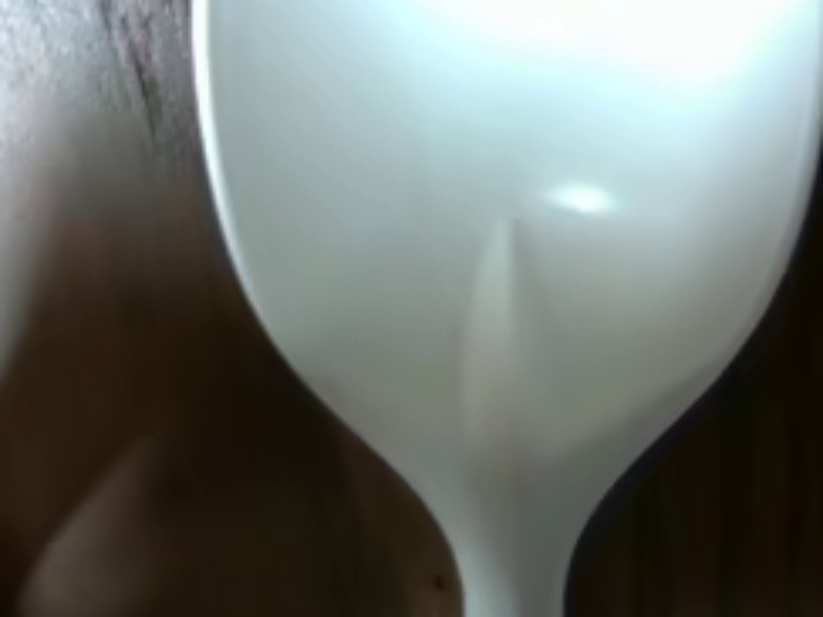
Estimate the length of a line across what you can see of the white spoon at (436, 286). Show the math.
Actual span ≈ 3.6 cm
Endpoints: (247, 286), (774, 286)
Span in pixels = 774 - 247 = 527 px
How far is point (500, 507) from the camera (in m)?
0.086
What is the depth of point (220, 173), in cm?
7.1
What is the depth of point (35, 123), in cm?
7.7
